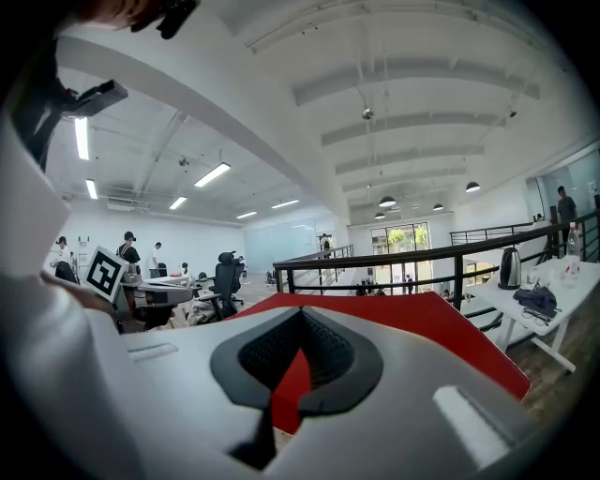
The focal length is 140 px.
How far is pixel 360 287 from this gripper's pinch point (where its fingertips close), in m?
1.11

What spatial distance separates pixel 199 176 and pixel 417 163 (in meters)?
7.28

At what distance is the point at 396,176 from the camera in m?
4.62

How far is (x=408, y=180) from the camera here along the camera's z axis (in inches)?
174.62

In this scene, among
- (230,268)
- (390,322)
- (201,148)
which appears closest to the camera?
(390,322)

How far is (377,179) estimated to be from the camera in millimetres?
4961

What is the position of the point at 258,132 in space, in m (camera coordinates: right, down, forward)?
(-0.396, -0.998, 1.109)

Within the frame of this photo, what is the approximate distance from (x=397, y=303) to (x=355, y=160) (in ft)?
15.32

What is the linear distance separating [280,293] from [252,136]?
1437 millimetres

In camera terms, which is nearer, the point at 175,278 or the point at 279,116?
the point at 279,116

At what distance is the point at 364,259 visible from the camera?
102.2 centimetres

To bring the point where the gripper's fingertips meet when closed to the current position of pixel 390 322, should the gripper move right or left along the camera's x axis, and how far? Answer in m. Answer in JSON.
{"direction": "right", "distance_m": 0.427}

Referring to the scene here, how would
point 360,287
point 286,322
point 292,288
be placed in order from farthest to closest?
point 292,288
point 360,287
point 286,322

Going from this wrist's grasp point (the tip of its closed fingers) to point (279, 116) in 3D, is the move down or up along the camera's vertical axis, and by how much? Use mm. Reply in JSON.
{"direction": "up", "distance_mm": 1689}

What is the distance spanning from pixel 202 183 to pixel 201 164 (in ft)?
3.04

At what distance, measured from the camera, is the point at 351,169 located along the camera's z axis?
14.172 ft

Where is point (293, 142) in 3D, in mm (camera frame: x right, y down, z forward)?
(-102, -1426, 1852)

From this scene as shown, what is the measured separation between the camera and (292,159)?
5.688 ft

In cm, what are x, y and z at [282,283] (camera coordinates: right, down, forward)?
(-18.7, 45.0, 141.5)

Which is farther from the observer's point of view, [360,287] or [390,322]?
[360,287]

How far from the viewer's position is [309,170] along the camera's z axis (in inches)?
91.59

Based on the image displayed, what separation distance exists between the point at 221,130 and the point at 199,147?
275.3 cm

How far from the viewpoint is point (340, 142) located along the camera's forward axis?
10.684 ft

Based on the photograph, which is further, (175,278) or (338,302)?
(175,278)

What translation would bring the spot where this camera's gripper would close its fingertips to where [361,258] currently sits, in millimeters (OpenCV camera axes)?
(471, 89, 929)

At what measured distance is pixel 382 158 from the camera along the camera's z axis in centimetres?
384.0

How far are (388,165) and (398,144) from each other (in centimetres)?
89.6
